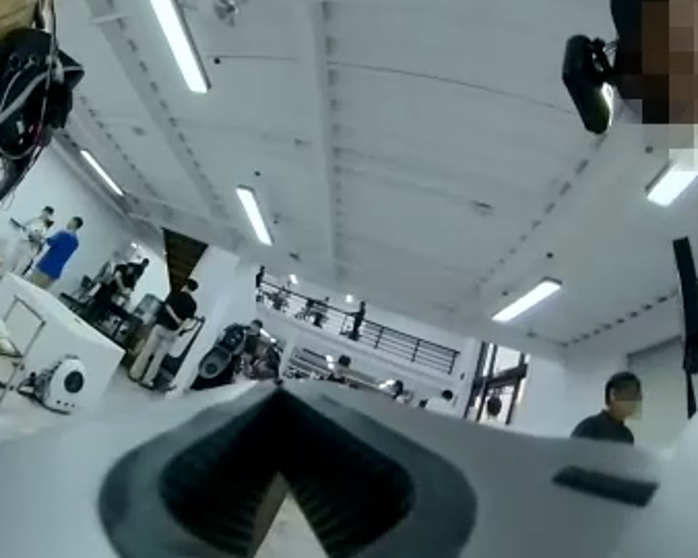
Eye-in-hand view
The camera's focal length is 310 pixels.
shallower of the surface at (93, 63) and the surface at (323, 317) ... the surface at (93, 63)
range to the surface at (453, 85) ... 5 feet
estimated 3D distance, the surface at (93, 63) to the surface at (193, 58) ... 5 feet
sensor-to-surface at (193, 58) distance ... 5 feet
camera range to the surface at (273, 170) ... 9 feet
